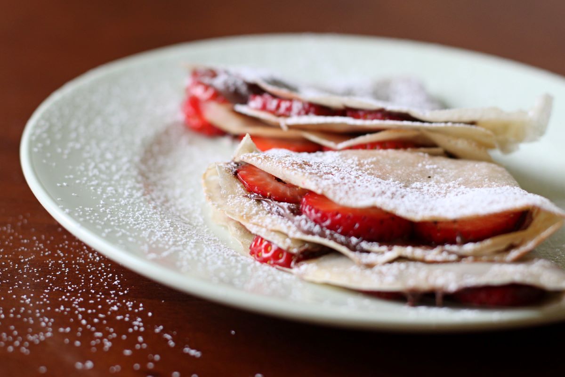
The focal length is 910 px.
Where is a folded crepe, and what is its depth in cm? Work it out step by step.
Location: (353, 130)
Edges: (206, 102), (542, 133)
Size in the image = sqrt((542 - 206)^2 + (133 - 102)^2) = 337 px
Physical size: about 13.4 cm
Distance from the camera = focal length * physical size / size in the image = 910 * 13.4 / 337 = 36.2 cm
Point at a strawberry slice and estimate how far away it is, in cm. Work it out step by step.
Location: (354, 219)
Edges: (300, 206), (409, 233)
Size in the image = sqrt((409 - 300)^2 + (233 - 206)^2) = 112 px
Physical size: about 3.6 cm
Distance from the camera = focal length * physical size / size in the image = 910 * 3.6 / 112 = 29.2 cm
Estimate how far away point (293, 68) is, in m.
0.46
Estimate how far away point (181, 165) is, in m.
0.38
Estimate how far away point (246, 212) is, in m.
0.31
